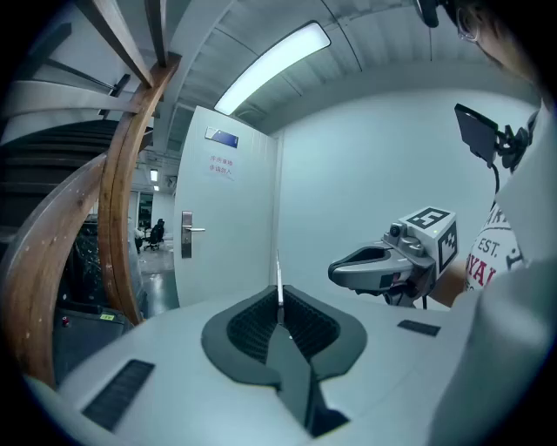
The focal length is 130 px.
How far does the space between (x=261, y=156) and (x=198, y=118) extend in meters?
0.668

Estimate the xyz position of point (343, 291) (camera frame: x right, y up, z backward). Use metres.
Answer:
(0.498, -0.534, -0.893)

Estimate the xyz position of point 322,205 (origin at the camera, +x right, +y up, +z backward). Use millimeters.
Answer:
(354, 143, -1037)

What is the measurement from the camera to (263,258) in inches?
52.21

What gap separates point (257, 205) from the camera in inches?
49.01

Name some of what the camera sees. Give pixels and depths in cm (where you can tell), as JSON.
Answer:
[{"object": "door lock", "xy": [185, 234], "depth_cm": 83.7}, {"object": "key", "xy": [278, 277]}]

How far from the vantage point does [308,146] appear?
43.85 inches

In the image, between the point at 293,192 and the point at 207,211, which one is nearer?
the point at 207,211

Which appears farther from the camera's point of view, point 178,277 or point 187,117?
point 187,117

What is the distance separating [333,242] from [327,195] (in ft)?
1.237

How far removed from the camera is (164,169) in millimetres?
2868

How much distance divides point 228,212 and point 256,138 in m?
0.801

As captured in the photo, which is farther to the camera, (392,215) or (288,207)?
(288,207)

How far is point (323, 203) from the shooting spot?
1.034m

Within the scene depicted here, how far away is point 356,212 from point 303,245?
52.1 cm

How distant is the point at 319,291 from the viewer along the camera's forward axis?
1020 millimetres

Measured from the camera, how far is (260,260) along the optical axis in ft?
4.279

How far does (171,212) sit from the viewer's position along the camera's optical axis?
422.8 centimetres
